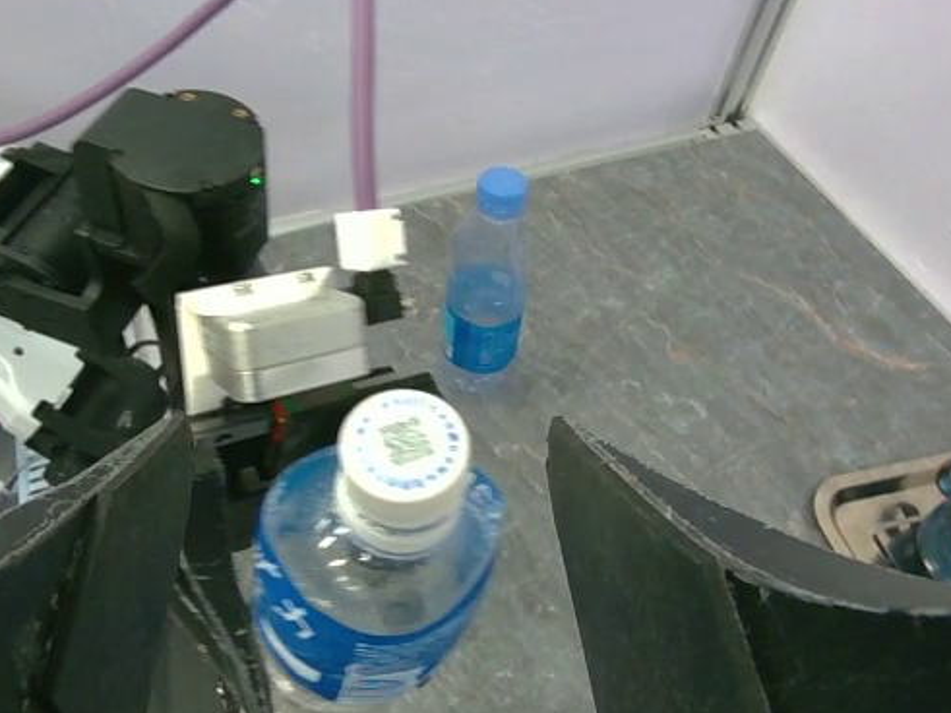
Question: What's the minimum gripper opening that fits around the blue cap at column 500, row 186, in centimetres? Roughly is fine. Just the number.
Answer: 3

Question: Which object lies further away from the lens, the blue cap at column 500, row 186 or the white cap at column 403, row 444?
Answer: blue cap

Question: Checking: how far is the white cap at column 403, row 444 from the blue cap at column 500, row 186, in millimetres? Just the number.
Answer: 354

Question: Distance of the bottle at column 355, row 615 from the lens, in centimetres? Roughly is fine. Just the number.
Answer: 19

